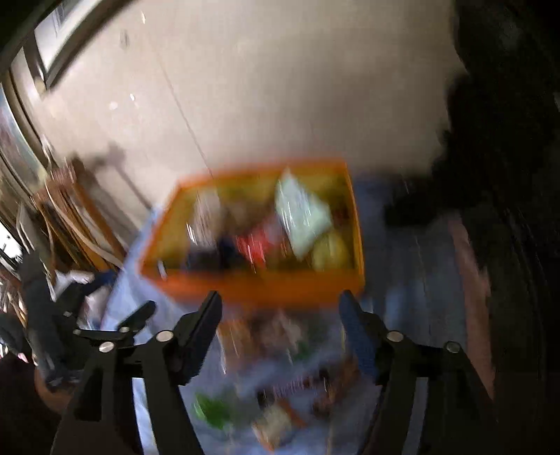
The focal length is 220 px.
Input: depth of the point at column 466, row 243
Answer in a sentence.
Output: The distance between the lens and the point at column 466, row 243 is 0.282 meters.
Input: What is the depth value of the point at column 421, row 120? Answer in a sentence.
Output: The distance between the lens and the point at column 421, row 120 is 0.272 meters.
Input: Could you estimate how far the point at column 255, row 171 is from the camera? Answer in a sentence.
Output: The point at column 255, row 171 appears at a camera distance of 0.335 meters.
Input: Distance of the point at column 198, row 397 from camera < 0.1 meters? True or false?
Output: false
